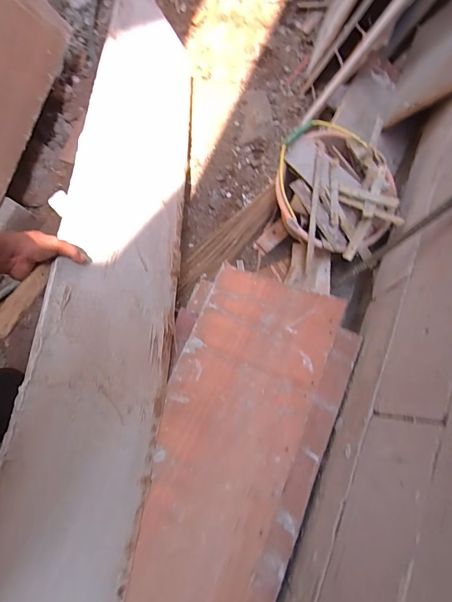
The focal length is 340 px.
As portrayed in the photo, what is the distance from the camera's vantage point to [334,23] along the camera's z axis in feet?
3.793

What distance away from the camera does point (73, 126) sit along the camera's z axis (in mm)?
1434

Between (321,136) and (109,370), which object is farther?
(321,136)

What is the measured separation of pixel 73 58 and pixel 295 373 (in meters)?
1.611

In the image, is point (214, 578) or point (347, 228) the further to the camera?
point (347, 228)

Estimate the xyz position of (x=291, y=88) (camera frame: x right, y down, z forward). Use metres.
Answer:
(0.253, -0.816, 1.324)

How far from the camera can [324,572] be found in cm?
54.6

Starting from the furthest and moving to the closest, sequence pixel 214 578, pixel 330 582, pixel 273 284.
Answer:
pixel 273 284, pixel 214 578, pixel 330 582

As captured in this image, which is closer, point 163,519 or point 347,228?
point 163,519

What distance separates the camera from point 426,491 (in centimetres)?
37.8

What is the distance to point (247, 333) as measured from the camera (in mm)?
795

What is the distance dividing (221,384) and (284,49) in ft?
4.491

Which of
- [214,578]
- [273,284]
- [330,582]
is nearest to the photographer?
[330,582]

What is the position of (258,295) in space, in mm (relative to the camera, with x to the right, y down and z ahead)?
(79, -13, 836)

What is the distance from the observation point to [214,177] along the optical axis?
1.248 meters

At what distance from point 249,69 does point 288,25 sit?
0.809ft

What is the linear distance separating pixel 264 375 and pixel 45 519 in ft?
1.529

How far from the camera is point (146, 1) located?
1.058 metres

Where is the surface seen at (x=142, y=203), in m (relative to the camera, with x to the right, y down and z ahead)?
(-0.199, -0.232, 0.823)

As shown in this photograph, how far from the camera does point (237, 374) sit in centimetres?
76.9

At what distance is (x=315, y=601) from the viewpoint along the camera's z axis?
1.769ft

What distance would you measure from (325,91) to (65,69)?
1110mm

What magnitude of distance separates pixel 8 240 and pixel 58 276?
8.9 cm
